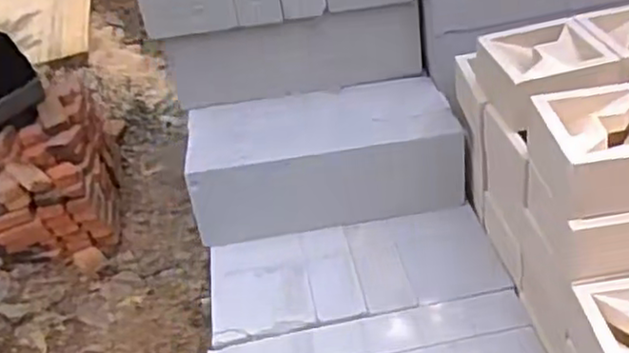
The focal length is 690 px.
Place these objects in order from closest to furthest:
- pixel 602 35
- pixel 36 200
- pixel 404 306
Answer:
pixel 602 35 → pixel 404 306 → pixel 36 200

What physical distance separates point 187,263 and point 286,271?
0.867 metres

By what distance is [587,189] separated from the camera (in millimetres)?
891

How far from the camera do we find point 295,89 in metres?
1.530

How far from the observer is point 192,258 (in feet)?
7.052

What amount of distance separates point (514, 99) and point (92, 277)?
4.732 ft

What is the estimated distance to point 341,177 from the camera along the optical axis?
1.383 meters

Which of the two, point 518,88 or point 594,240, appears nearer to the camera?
point 594,240

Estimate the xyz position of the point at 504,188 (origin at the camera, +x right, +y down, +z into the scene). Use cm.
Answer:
(33.3, 2.2, 118.0)

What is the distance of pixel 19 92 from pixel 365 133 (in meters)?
1.237

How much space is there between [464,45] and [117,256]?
126.7 cm

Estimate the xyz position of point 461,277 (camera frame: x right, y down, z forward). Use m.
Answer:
(0.273, 0.187, 1.257)

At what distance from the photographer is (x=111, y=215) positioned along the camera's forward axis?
2.246 metres

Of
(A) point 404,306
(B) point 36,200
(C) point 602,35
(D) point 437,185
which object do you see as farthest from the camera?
(B) point 36,200

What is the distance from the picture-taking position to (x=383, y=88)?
1473 millimetres

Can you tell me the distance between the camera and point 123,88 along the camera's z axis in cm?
283.6

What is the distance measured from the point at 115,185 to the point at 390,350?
145.1 centimetres

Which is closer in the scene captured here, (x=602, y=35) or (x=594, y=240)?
(x=594, y=240)

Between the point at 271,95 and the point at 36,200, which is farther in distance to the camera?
the point at 36,200

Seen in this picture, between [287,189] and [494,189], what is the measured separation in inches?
15.96

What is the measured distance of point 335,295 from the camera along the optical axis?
1.266 meters

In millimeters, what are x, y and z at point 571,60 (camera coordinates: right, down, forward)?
(423, -192, 1099)

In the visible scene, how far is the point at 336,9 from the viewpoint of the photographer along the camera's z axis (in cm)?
141.2
